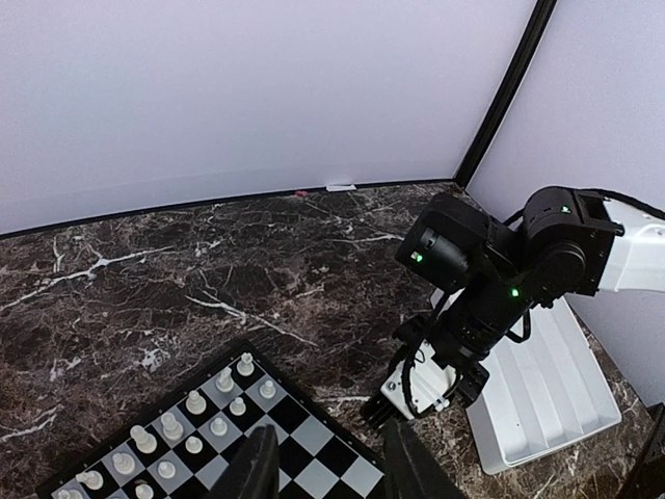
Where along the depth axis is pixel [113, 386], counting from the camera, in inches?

12.2 in

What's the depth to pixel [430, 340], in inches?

12.0 in

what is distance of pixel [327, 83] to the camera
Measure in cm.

52.4 cm

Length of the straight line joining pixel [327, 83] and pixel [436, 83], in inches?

9.4 in

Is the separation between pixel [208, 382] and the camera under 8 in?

No

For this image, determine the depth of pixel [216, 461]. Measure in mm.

275 mm

